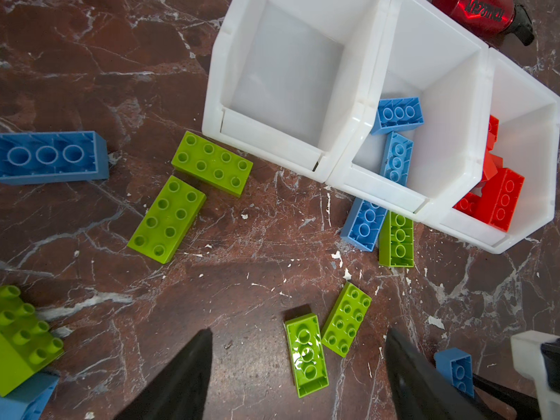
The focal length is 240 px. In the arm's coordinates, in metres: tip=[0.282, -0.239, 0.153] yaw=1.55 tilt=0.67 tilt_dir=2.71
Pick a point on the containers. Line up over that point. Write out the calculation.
Containers: at (372, 83)
Spot straight below the gripper: (250, 286)
Offset right in the image ~ 0.087 m
Offset up in the image ~ 0.163 m
Image right, in the arm's axes = (cos(yaw), sin(yaw)) = (cos(1.55), sin(1.55)) = (0.021, 1.000)
Image up, in the arm's axes = (-sin(yaw), cos(yaw)) = (-1.000, 0.021)
Move = offset right * image right + offset up * image up = 0.087 * (0.021, 1.000) + 0.163 * (-1.000, 0.021) = (-0.161, 0.090) m
Goal = tip + move = (0.282, -0.239) + (-0.161, 0.090) = (0.121, -0.149) m
Distance to move = sqrt((-0.161)**2 + 0.090**2) = 0.184 m
Lined up before the move (within 0.02 m)? 0.184 >= 0.02, so no
